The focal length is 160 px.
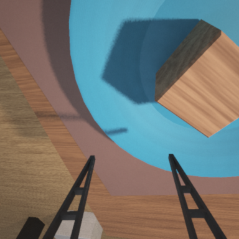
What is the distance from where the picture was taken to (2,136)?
4.136 ft

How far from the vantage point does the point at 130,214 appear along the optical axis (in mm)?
311

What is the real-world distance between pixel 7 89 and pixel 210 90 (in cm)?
113.4

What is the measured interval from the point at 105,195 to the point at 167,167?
158 mm

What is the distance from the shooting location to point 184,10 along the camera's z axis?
4.06 inches

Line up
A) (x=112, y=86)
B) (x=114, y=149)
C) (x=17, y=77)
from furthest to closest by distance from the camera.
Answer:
(x=114, y=149) > (x=17, y=77) > (x=112, y=86)

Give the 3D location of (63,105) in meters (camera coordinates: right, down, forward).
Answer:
(-0.060, -0.015, 0.177)

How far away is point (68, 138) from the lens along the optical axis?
0.210 metres

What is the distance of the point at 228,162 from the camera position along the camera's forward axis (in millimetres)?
157

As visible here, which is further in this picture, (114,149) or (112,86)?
(114,149)

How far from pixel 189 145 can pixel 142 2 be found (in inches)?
5.20

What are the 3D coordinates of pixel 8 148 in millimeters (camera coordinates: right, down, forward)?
(-874, 229, 1343)

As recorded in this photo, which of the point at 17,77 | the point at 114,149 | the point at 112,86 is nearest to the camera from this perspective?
the point at 112,86

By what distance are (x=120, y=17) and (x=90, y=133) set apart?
12.6 centimetres

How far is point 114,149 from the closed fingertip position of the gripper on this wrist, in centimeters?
8.0

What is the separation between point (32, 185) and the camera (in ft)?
5.482

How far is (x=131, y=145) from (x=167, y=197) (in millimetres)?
146

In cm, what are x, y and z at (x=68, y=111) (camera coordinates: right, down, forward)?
(-5.5, -0.9, 18.0)

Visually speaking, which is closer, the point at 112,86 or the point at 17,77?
the point at 112,86

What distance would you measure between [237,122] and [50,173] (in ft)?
5.158

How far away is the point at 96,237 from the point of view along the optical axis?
173.4cm

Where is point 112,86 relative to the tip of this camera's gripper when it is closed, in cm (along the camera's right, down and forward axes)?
(-1.5, -5.7, 1.0)

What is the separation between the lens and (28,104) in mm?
1016

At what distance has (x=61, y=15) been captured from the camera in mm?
125
